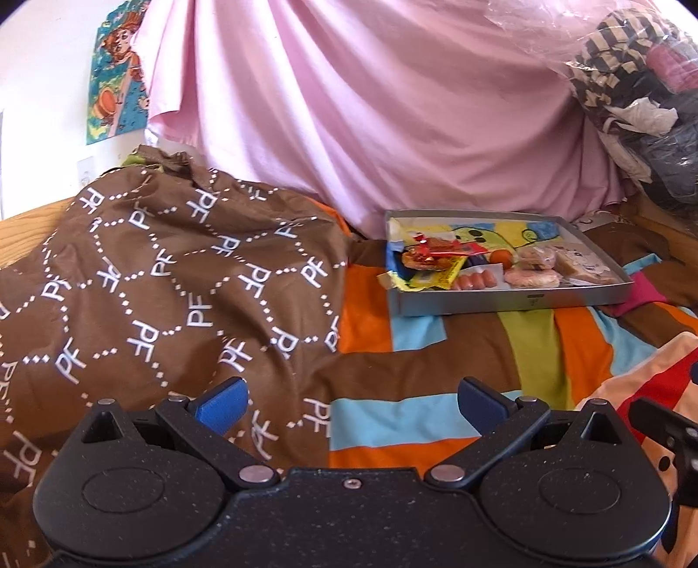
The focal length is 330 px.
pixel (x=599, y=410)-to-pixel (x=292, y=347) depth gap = 213 millimeters
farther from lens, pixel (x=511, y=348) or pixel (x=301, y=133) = pixel (x=301, y=133)
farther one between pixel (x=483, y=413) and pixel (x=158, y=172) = pixel (x=158, y=172)
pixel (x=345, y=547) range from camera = 42 millimeters
